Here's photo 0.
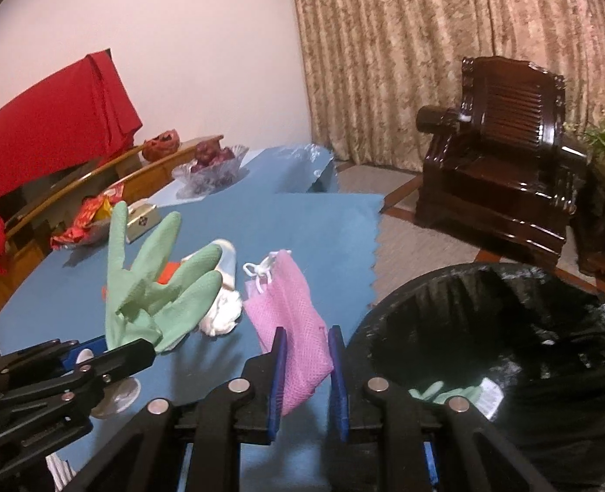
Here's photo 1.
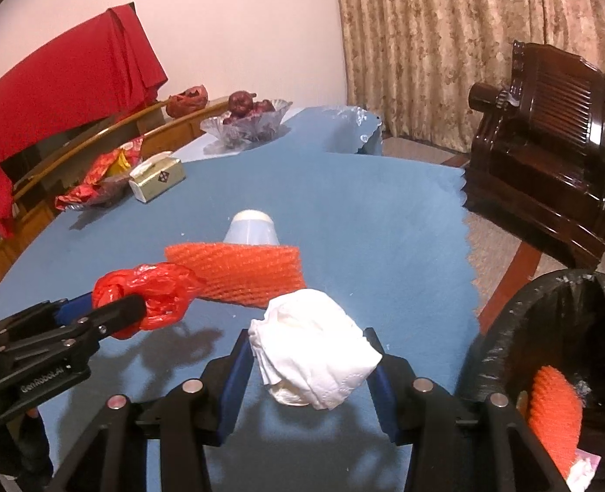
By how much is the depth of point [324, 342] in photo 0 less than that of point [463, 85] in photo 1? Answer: 133.3 centimetres
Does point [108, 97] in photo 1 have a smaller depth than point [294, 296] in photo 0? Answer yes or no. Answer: No
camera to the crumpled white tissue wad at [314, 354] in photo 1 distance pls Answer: 8.9 centimetres
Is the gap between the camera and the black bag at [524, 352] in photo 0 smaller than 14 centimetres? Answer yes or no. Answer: No
